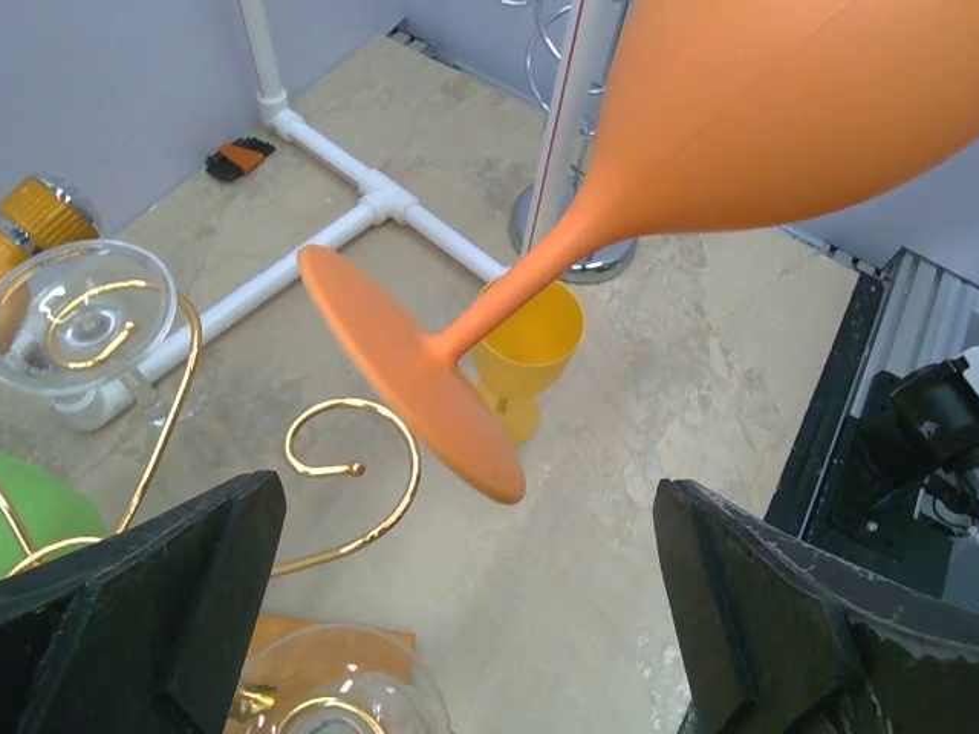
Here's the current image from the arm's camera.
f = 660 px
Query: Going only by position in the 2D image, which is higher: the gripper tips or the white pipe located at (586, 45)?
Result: the white pipe located at (586, 45)
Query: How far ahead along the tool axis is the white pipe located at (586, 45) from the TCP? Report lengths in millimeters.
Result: 358
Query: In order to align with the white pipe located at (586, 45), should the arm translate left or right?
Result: right
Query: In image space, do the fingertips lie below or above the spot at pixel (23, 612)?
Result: above
